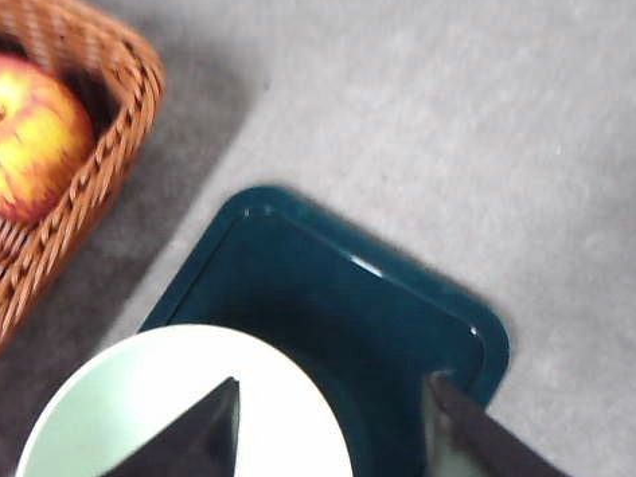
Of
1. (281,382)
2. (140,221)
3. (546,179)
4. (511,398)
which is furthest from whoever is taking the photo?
(140,221)

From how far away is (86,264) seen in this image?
31.9 centimetres

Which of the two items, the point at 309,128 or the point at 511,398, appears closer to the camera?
the point at 511,398

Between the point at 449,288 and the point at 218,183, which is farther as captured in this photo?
the point at 218,183

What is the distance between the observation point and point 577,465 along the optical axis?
269 millimetres

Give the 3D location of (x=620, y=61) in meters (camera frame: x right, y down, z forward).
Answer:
(0.155, -0.091, 0.313)

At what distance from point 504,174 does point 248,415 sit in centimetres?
17.1

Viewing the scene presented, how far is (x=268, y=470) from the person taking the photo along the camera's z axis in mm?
273

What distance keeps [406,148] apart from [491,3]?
9.4cm

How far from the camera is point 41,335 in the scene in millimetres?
313

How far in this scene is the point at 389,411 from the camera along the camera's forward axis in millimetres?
281

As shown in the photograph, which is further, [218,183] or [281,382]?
[218,183]

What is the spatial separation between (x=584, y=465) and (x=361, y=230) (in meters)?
0.148

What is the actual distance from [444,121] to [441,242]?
0.065 metres

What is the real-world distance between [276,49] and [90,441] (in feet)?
0.717

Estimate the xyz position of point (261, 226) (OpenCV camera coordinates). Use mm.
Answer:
(-29, -6, 311)

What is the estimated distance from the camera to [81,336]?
310 millimetres

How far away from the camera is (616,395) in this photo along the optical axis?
0.274 meters

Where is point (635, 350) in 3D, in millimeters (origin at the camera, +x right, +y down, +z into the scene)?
(146, 51, 278)

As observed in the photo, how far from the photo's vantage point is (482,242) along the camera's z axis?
11.74 inches

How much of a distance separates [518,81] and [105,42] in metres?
0.203

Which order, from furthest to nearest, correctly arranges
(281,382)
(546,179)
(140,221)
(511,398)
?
(140,221) > (546,179) > (511,398) > (281,382)

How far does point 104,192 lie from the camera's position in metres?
0.270
